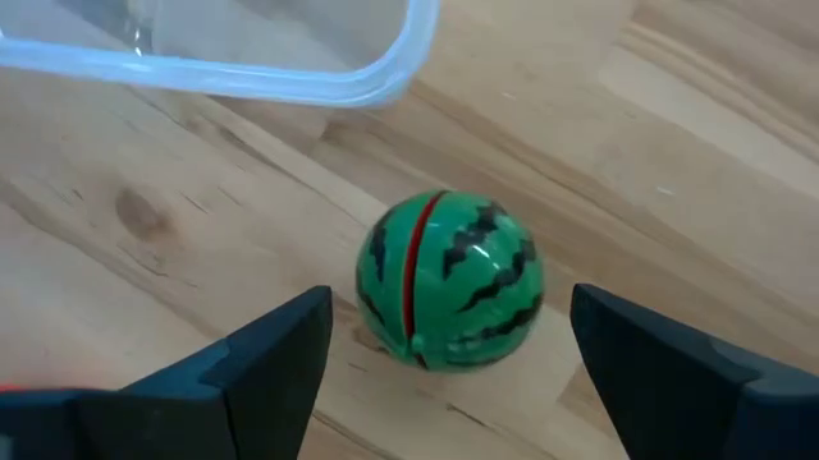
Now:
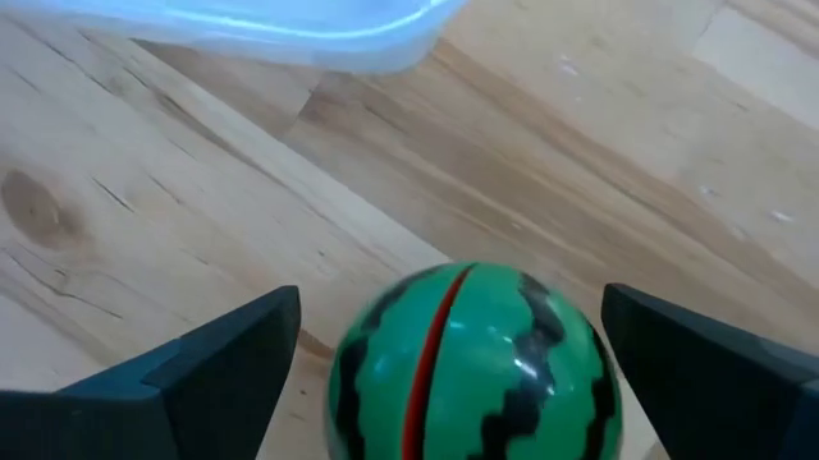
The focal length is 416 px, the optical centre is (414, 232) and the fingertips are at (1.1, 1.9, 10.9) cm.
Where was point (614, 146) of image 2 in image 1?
[545, 149]
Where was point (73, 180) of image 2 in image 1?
[165, 193]
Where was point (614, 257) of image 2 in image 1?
[554, 229]
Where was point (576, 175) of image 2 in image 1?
[519, 171]
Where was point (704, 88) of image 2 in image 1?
[605, 104]
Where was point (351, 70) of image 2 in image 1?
[355, 106]
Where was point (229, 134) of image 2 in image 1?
[272, 155]
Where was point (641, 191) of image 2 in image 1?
[566, 179]
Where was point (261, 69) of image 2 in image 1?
[291, 108]
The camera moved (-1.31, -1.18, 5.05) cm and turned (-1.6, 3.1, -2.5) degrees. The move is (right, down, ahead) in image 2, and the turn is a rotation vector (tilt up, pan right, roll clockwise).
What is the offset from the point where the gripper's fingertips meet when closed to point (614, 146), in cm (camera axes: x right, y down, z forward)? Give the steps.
Match in image 1: (545, 149)
Lens distortion: small
Corrected for the turn = (545, 149) rotated by (1.6, -3.1, 2.5) degrees = (525, 144)
Shift in x = 525 - 614 = -89 px
Pixels from centre = 525 - 414 = 111 px
Depth = (focal length * move right - pixels from centre * move ahead) / shift = (416 * (-1.31) - 111 * 5.05) / (-89) = (-544.96 - 560.55) / (-89) = -1105.51 / (-89) = 12.4 cm
Right of the camera = (x - centre x) * depth / focal length = (614 - 414) * 12.4 / 416 = 6.0 cm
Down from the camera = (y - centre y) * depth / focal length = (146 - 232) * 12.4 / 416 = -2.6 cm
From the fingertips = (right, down, depth) - fingertips = (6.0, -2.6, 12.4) - (1.1, 1.9, 10.9) = (4.9, -4.5, 1.5) cm
If I closed now, would that point be between the fingertips? no
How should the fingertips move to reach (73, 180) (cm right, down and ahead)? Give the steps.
Match in image 1: (165, 193)
Lens distortion: small
Corrected for the turn = (165, 193) rotated by (1.6, -3.1, 2.5) degrees = (135, 168)
Shift in x = 135 - 73 = 62 px
Pixels from centre = 135 - 414 = -279 px
Depth = (focal length * move right - pixels from centre * move ahead) / shift = (416 * (-1.31) - (-279) * 5.05) / 62 = (-544.96 - (-1408.95)) / 62 = 863.99 / 62 = 13.9 cm
Right of the camera = (x - centre x) * depth / focal length = (73 - 414) * 13.9 / 416 = -11.4 cm
Down from the camera = (y - centre y) * depth / focal length = (180 - 232) * 13.9 / 416 = -1.7 cm
From the fingertips = (right, down, depth) - fingertips = (-11.4, -1.7, 13.9) - (1.1, 1.9, 10.9) = (-12.5, -3.6, 3.0) cm
If I closed now, would that point be between the fingertips? no
